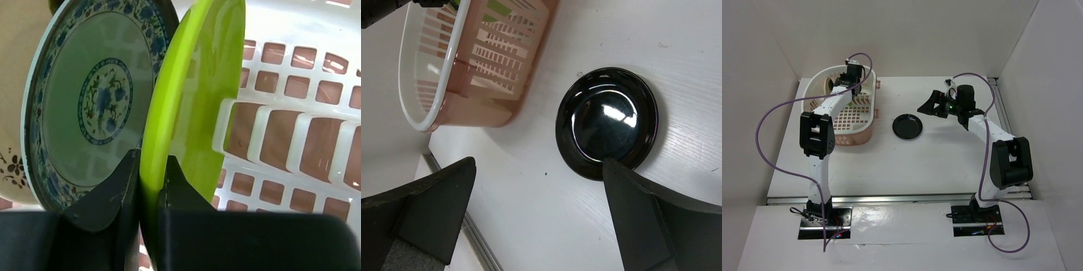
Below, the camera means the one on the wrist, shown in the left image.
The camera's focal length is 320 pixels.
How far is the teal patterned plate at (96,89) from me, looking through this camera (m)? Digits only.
0.178
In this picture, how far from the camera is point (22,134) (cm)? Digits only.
12.3
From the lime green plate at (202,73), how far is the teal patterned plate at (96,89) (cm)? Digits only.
6.2
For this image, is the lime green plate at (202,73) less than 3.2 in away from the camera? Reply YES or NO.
NO.
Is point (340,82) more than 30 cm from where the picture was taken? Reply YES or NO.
NO.
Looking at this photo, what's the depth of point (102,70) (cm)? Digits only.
17.8
